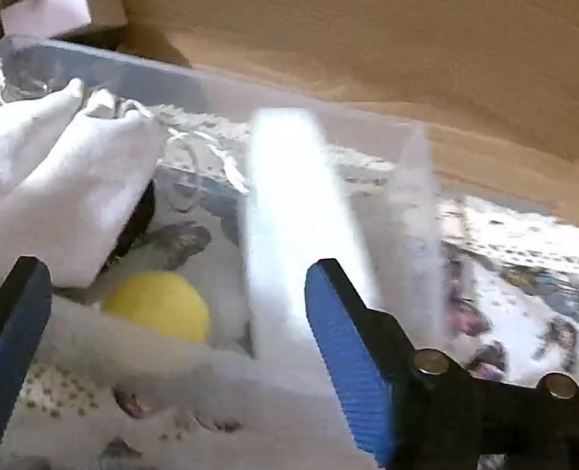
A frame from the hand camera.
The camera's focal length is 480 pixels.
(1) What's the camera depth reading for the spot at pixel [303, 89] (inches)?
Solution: 14.6
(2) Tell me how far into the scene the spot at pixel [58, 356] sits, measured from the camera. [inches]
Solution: 7.2
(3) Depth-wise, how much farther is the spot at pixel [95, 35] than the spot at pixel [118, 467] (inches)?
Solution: 5.7
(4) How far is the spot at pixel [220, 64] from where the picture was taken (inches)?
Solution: 14.3
